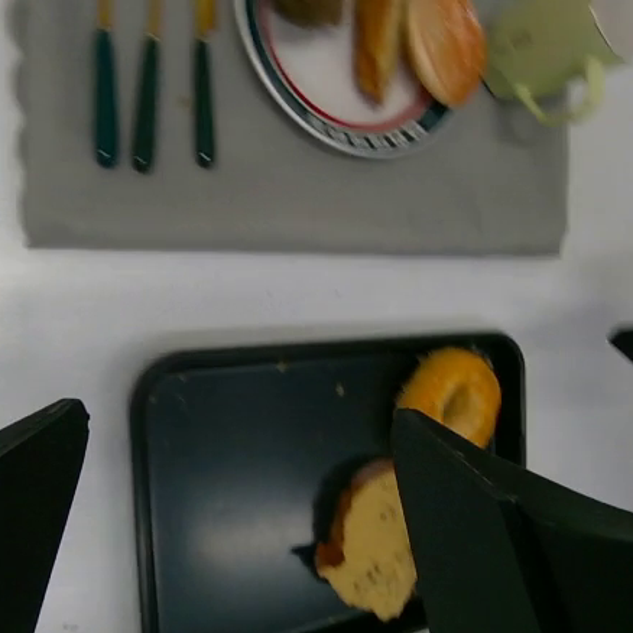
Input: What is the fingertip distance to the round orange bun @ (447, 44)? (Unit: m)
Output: Roughly 0.373 m.
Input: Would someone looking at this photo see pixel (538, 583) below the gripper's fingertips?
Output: Yes.
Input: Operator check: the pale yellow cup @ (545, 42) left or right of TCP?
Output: Right.
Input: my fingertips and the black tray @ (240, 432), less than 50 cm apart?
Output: Yes.
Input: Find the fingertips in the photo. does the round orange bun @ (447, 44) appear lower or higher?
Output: Higher.
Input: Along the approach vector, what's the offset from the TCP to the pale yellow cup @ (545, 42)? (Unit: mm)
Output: Roughly 353 mm.
